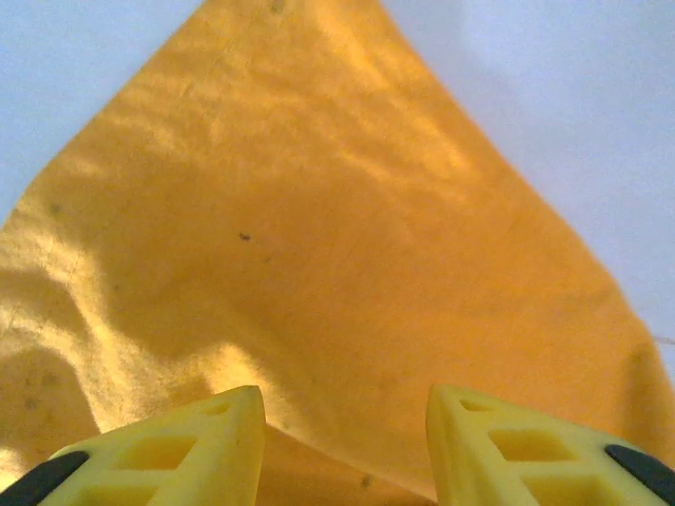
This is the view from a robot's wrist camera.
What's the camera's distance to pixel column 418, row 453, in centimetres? about 14.1cm
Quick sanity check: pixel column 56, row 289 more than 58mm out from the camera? yes
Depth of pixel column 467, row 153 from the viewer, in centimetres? about 13.9cm
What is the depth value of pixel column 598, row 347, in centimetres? about 15.9cm
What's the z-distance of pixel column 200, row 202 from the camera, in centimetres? about 11.9cm
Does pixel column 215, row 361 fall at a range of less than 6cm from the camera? no
